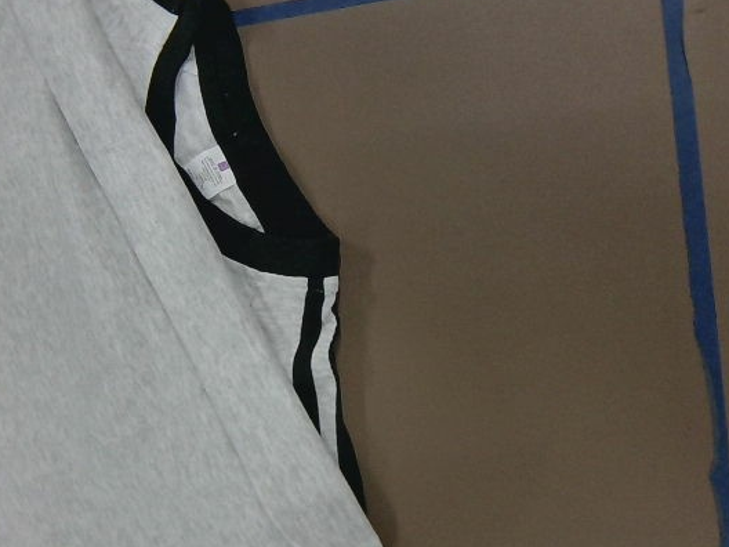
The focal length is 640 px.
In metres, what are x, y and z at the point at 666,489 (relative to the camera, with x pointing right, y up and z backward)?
(0.139, -0.100, -0.304)

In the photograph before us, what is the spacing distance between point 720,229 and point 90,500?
35.9 cm

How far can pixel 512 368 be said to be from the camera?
0.320m

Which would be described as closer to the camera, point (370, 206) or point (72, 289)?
point (370, 206)

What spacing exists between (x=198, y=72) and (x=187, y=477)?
0.740 ft

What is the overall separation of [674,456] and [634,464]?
1.8 cm

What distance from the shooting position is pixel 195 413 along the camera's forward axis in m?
0.349

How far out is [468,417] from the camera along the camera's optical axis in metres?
0.323

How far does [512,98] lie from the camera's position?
0.325 meters

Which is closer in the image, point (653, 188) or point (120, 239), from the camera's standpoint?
point (653, 188)

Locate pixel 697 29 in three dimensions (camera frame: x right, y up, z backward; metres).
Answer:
(0.160, 0.117, -0.309)

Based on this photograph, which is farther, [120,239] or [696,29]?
[120,239]

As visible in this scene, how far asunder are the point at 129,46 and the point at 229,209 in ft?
0.373

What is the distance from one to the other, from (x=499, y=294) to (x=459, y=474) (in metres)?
0.091

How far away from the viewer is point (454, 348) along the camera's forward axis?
32.6 centimetres

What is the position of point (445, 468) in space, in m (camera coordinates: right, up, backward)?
(0.040, -0.097, -0.324)

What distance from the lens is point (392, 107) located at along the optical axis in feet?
1.108

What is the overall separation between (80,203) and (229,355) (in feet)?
0.417

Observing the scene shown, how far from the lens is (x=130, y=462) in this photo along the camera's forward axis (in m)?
0.356

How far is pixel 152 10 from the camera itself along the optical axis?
35.6cm

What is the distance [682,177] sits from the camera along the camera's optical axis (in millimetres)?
307
